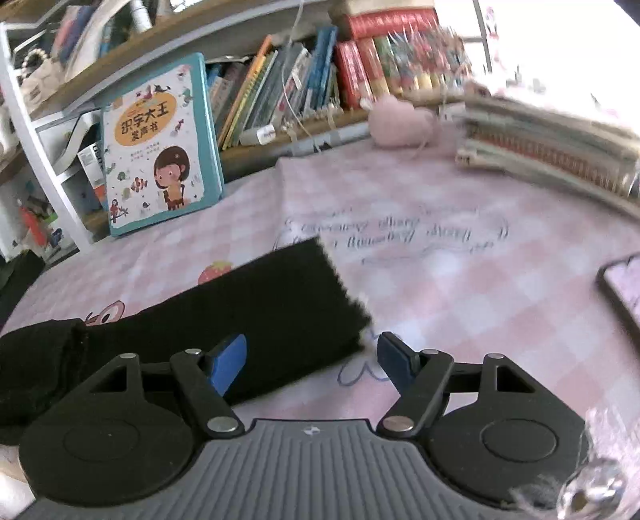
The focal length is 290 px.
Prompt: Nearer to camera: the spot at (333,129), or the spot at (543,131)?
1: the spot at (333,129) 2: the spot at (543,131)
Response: 2

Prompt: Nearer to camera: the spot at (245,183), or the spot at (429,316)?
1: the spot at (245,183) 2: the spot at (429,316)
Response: 2

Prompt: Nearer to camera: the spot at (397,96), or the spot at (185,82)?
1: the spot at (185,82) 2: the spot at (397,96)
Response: 1

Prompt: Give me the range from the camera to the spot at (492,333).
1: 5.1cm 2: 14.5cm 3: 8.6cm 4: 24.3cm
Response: 2

